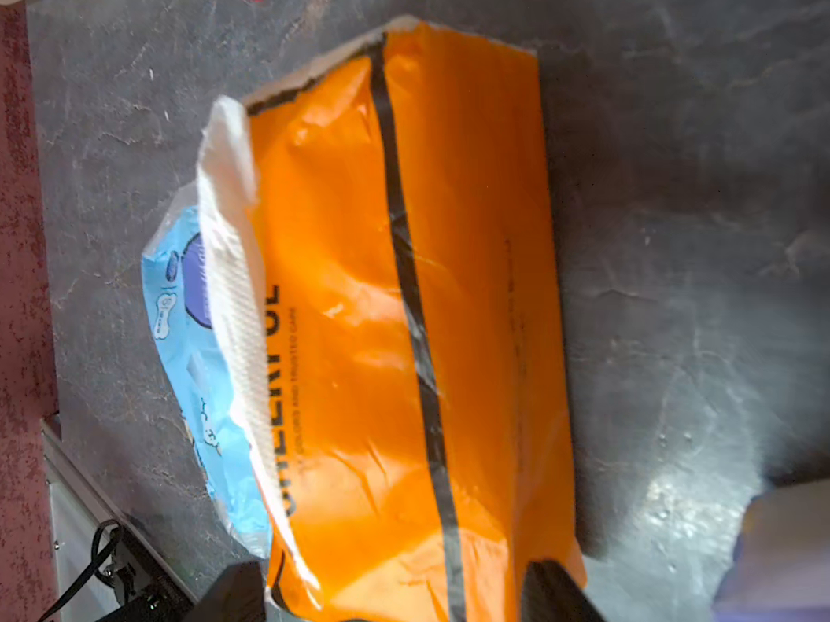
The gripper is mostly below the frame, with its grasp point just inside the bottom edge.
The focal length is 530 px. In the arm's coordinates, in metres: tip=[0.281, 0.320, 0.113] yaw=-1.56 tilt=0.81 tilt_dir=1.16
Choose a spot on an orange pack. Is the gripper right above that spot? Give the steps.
Orange pack: pixel (374, 200)
Spot straight below the gripper: (484, 521)
Offset right in the image ≈ -0.025 m
Offset up in the image ≈ 0.065 m
Image right, in the arm's axes = (cos(yaw), sin(yaw)) = (cos(-1.56), sin(-1.56)) = (0.011, -1.000)
Image up, in the arm's axes = (-sin(yaw), cos(yaw)) = (1.000, 0.011)
Move = offset right · image right + offset up · image up = -0.025 · (0.011, -1.000) + 0.065 · (1.000, 0.011) = (0.065, 0.026) m
New position = tip + move = (0.281, 0.320) + (0.065, 0.026) = (0.346, 0.346) m
Distance to move = √(0.065² + 0.026²) = 0.070 m
Lined up (within 0.02 m)? 0.070 ≥ 0.02, so no
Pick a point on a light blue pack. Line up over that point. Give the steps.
Light blue pack: pixel (175, 288)
Spot straight below the gripper: (484, 521)
Offset right in the image ≈ -0.181 m
Offset up in the image ≈ 0.027 m
Image right, in the arm's axes = (cos(yaw), sin(yaw)) = (cos(-1.56), sin(-1.56)) = (0.011, -1.000)
Image up, in the arm's axes = (-sin(yaw), cos(yaw)) = (1.000, 0.011)
Move = offset right · image right + offset up · image up = -0.181 · (0.011, -1.000) + 0.027 · (1.000, 0.011) = (0.025, 0.181) m
New position = tip + move = (0.281, 0.320) + (0.025, 0.181) = (0.306, 0.501) m
Distance to move = √(0.025² + 0.181²) = 0.183 m
Lined up to begin with (within 0.02 m)? 0.183 ≥ 0.02, so no
